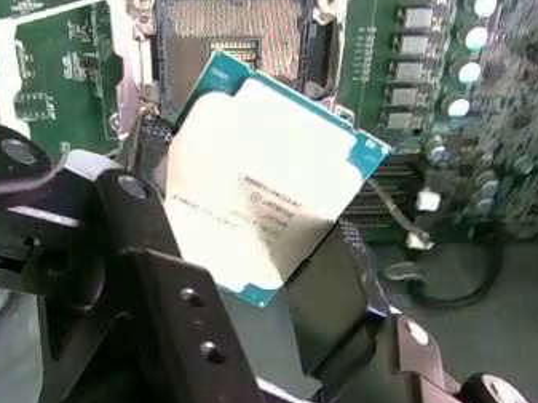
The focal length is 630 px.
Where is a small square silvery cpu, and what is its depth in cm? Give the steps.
Pixel: (265, 167)
Opposite edges: (172, 137), (330, 231)
Size in the image = √((330 - 172)² + (231 - 137)²) = 184 px
Actual size ≈ 4.5 cm
Distance from the camera = focal length × actual size / size in the image = 630 × 4.5 / 184 = 15.4 cm
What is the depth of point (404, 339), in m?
0.12
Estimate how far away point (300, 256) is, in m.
0.16
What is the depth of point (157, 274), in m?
0.09
